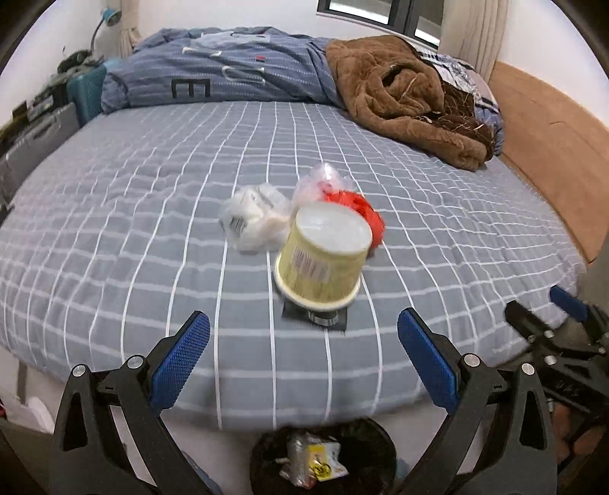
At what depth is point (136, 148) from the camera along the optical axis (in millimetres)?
397

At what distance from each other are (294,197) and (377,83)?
25.06 inches

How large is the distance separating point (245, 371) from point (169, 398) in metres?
0.120

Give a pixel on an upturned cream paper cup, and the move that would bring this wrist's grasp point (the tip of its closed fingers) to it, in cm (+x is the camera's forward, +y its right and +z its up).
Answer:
(324, 259), offset (4.2, 1.6, 2.8)

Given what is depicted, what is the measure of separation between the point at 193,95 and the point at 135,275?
0.765m

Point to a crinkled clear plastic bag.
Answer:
(255,217)

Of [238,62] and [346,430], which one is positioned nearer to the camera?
[346,430]

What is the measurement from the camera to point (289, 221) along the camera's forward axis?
26.8 centimetres

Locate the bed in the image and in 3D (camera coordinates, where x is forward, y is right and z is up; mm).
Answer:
[152,229], at (250, -188, 26)

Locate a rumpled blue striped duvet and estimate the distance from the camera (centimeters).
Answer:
(228, 72), 61.2 centimeters

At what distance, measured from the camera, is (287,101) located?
0.736m

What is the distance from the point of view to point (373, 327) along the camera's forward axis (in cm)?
20.8

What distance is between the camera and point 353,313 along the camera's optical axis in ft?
0.709

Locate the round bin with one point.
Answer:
(324, 457)

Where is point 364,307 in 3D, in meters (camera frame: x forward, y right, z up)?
(0.221, 0.061, -0.057)

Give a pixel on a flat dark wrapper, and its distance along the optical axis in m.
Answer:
[316,320], 0.205 m

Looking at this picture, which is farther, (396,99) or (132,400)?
(396,99)

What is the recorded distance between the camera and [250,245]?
0.836 feet

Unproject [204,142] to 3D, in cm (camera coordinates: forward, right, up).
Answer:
(42.9, -20.9, 22.8)

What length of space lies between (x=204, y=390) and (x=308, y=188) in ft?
0.836

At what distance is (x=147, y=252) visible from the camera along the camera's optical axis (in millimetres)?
225

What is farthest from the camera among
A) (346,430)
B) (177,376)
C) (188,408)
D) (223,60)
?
(223,60)

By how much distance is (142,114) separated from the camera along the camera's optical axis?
58.6 centimetres
